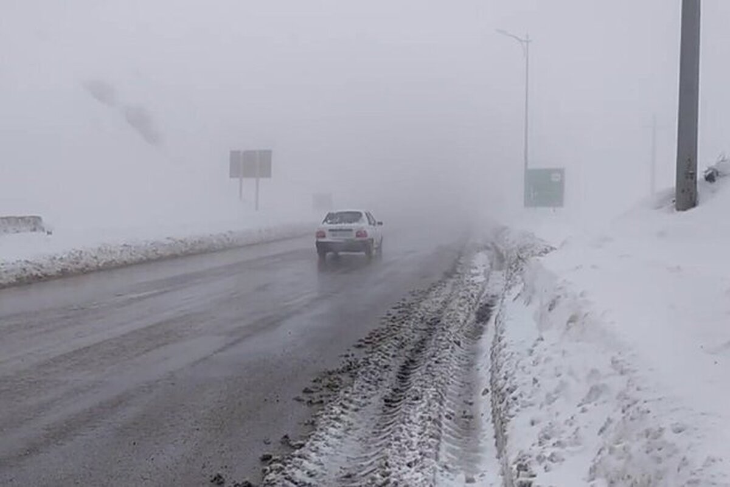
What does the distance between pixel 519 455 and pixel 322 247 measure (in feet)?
64.8

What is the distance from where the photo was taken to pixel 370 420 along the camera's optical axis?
6812 mm

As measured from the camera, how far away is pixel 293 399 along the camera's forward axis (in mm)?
7395

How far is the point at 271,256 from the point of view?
2511cm

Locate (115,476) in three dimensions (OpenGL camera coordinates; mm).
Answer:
(-1704, -1593, -5297)

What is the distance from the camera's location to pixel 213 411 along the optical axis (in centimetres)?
692

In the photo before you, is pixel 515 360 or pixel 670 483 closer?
pixel 670 483

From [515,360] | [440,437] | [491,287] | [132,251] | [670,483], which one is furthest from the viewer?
[132,251]

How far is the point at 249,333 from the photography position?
425 inches

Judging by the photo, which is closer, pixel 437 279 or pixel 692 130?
pixel 692 130

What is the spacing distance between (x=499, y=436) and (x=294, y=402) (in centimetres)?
206

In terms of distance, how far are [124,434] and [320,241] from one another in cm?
1857

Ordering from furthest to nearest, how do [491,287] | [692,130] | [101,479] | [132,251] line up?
[132,251] > [491,287] > [692,130] > [101,479]

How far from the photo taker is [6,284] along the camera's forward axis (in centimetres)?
1655

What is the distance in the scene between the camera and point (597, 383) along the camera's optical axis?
18.0 ft

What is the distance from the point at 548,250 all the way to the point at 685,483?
15.0 meters

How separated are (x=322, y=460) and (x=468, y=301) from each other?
9077mm

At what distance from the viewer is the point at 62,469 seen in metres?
5.39

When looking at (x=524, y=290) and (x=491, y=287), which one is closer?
(x=524, y=290)

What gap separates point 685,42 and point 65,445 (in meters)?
9.64

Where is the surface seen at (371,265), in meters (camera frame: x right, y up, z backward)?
(0.18, -0.63, -22.17)

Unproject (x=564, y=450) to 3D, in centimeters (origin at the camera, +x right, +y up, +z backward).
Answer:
(126, -131, -489)

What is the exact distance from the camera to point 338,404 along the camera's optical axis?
285 inches
